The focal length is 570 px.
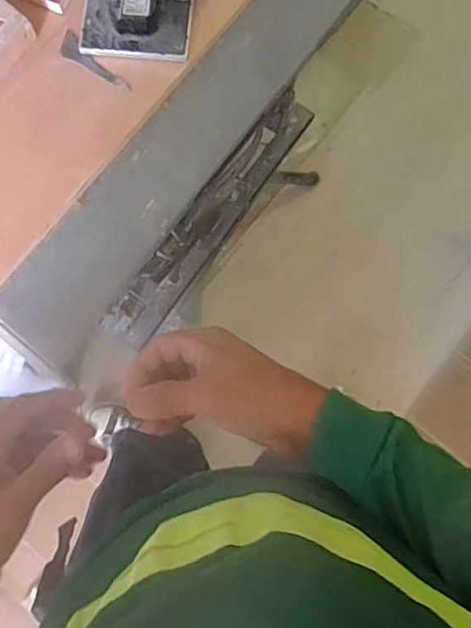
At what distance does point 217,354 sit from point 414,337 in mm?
1137

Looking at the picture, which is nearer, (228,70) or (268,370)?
(268,370)

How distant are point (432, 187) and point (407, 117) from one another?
199 millimetres

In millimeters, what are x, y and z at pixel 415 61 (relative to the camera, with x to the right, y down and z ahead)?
(481, -683, 1511)

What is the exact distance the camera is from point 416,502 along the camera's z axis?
41.2cm

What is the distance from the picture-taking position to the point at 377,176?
1.51 metres

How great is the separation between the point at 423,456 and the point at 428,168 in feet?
4.13

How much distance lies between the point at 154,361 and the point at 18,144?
28.9 cm

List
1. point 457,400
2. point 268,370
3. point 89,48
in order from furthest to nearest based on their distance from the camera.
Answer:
point 457,400 → point 89,48 → point 268,370

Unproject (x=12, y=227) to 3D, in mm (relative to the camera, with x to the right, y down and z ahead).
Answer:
(-234, -90, 573)

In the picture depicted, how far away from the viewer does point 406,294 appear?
1.50 meters

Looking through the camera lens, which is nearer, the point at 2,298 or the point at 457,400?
the point at 2,298

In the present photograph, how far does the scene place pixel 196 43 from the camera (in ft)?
1.89

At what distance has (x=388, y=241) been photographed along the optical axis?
4.940 feet

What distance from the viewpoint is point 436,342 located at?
1.49 metres

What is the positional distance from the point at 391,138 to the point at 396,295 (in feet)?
1.36

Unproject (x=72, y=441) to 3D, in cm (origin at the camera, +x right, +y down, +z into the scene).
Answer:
(-12.2, 9.2, 43.4)

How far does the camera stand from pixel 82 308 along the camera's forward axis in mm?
588

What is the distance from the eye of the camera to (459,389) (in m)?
1.49

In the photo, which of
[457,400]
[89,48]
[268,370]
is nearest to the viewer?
[268,370]

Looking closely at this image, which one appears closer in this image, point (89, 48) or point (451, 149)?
point (89, 48)

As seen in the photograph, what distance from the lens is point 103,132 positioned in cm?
57.6

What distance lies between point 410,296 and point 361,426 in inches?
44.88
